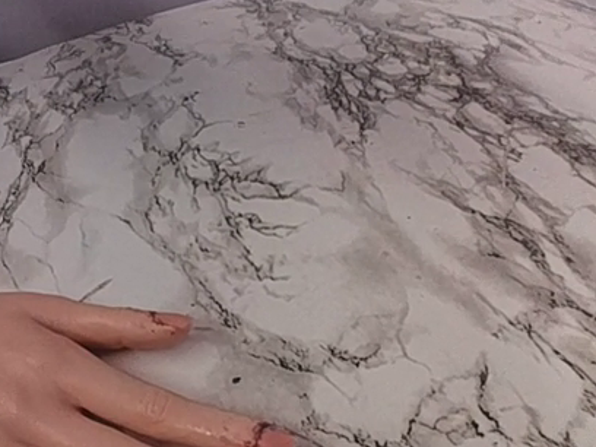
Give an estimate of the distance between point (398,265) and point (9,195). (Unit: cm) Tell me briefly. Estimated: 23.3 cm.
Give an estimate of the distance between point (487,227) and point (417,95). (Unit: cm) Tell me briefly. Estimated: 13.4 cm.
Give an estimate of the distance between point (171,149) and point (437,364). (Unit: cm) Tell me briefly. Estimated: 20.1 cm.
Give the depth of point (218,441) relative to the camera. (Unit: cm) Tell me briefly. 13.9 cm, roughly.
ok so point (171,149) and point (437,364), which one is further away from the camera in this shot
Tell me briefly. Farther: point (171,149)
